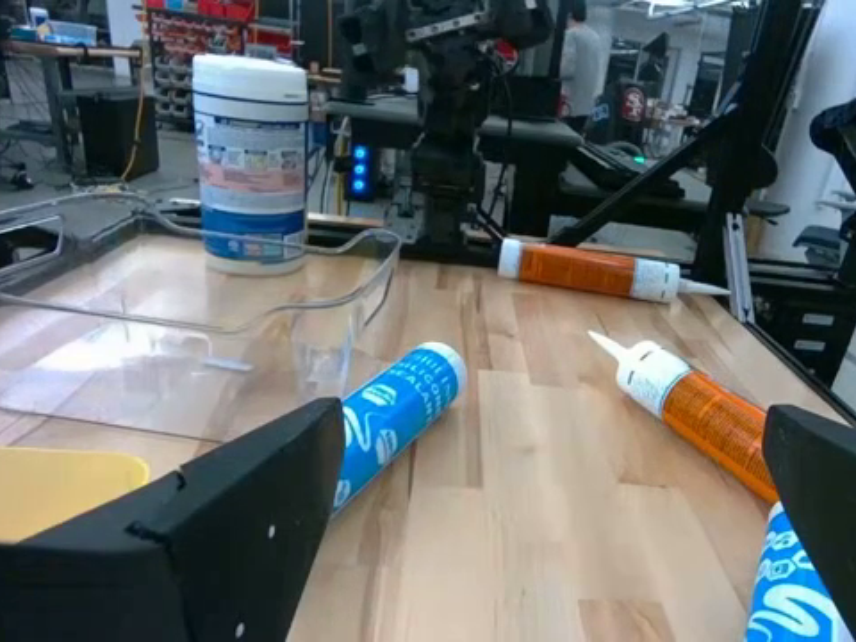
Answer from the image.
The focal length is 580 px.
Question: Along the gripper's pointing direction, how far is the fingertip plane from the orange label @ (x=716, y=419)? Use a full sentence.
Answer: The forward offset of the orange label @ (x=716, y=419) from the gripper's fingertips along the gripper's pointing direction is 0.249 m.

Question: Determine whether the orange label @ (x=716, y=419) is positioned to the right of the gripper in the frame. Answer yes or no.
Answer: Yes.

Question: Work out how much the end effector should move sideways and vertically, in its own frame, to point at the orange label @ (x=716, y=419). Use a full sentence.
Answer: It's 0.128 m to the right and 0.137 m down in the gripper's frame.

